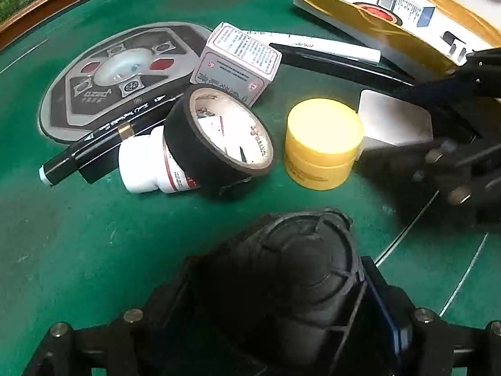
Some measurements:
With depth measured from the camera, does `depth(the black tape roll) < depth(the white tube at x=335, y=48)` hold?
yes

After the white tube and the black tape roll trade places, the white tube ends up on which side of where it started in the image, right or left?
left

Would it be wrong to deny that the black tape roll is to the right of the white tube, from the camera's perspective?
no

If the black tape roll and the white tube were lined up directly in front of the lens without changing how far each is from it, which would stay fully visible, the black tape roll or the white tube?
the black tape roll

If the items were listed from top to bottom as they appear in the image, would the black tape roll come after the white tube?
yes

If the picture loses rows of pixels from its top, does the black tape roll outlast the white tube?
yes

